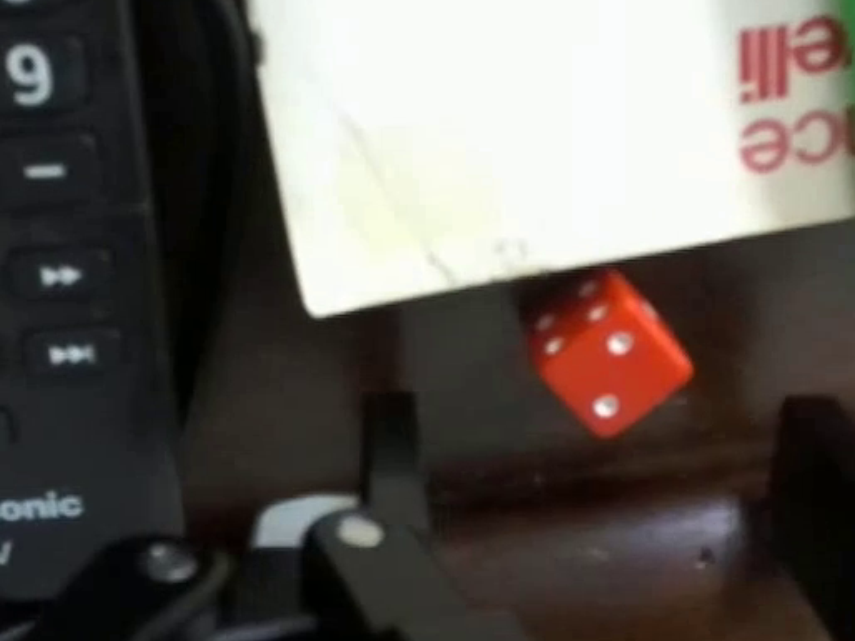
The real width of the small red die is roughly 0.02 meters.
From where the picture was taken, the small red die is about 0.16 meters away.
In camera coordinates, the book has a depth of 0.15 meters.
